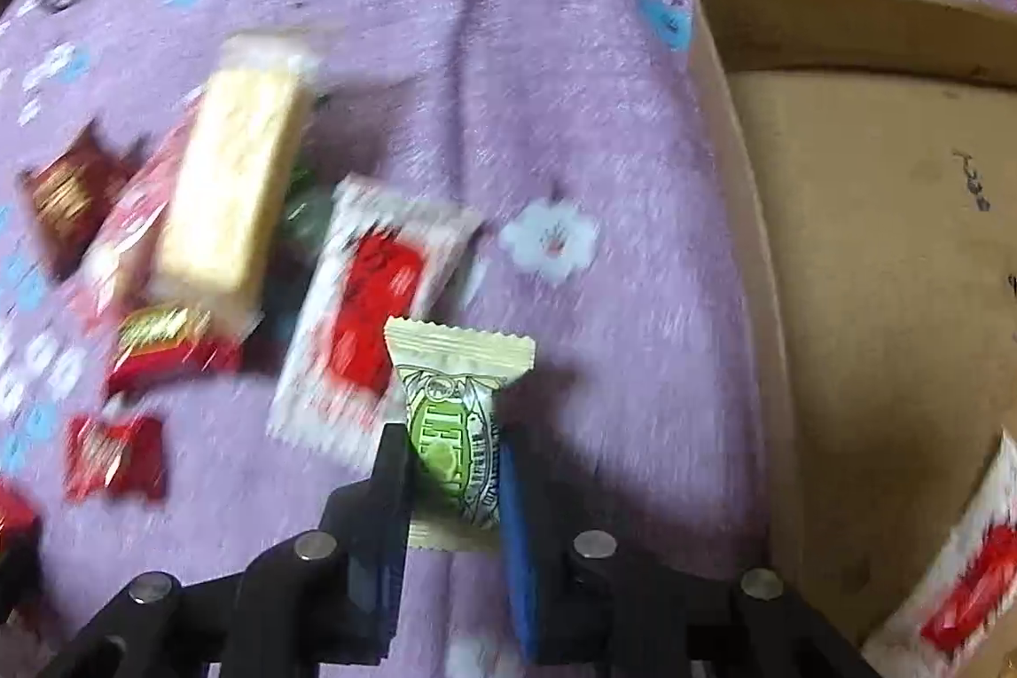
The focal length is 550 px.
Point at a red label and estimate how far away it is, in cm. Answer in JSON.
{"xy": [381, 279], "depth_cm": 13.9}
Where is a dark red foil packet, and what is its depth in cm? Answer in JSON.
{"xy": [115, 459], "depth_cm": 14.3}
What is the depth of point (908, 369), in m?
0.111
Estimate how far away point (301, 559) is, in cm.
7.4
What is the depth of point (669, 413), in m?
0.126
